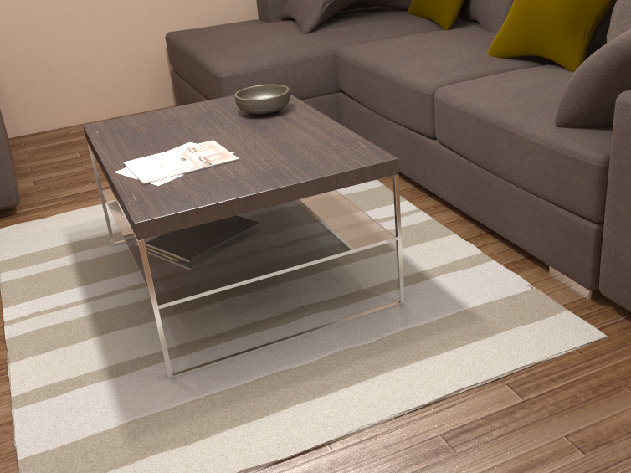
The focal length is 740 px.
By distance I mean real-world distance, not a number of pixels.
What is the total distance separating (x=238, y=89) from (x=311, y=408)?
7.01ft

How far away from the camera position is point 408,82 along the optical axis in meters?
3.31

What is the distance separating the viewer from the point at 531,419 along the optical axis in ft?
6.75

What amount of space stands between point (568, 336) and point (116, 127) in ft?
6.16

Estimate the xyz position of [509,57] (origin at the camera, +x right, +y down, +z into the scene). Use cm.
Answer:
(89, -82, 338)

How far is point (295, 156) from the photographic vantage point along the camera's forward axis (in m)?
2.49

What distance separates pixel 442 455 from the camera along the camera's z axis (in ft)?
6.46

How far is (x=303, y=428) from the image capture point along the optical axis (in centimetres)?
210

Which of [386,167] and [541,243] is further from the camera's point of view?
[541,243]

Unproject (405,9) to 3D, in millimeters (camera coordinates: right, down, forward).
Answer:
(571, -1439, 4692)

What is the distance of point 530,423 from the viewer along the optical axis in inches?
80.5

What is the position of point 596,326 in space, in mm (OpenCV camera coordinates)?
(923, 297, 2418)

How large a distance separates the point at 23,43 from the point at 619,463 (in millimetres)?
4271

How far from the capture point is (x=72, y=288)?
2.97m

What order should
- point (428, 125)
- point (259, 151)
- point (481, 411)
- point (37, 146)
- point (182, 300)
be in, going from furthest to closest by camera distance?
point (37, 146)
point (428, 125)
point (259, 151)
point (182, 300)
point (481, 411)

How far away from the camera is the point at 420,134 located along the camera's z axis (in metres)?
3.36

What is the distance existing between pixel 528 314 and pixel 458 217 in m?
0.82

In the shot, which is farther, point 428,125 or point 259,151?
point 428,125

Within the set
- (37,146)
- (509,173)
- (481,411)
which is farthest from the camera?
(37,146)

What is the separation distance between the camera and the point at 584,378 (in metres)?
2.19

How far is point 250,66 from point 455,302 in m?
1.86

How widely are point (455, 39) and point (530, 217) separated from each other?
4.62 feet

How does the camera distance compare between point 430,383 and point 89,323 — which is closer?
point 430,383
